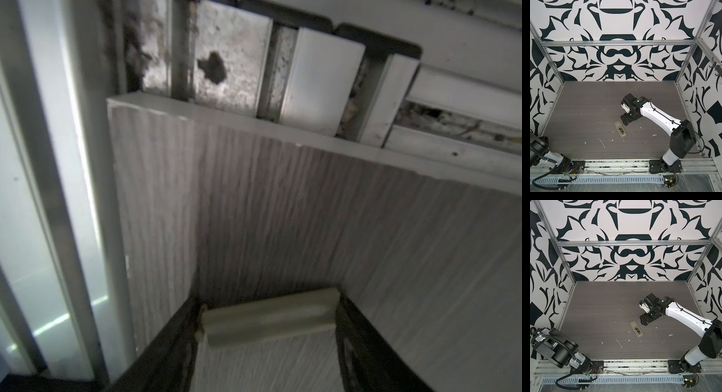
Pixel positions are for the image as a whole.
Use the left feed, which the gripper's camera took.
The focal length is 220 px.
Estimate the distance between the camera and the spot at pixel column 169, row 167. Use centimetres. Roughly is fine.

Roughly 7 cm

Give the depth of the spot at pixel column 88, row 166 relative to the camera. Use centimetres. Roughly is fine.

Roughly 7 cm

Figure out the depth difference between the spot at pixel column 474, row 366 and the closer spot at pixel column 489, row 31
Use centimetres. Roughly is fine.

Roughly 6 cm

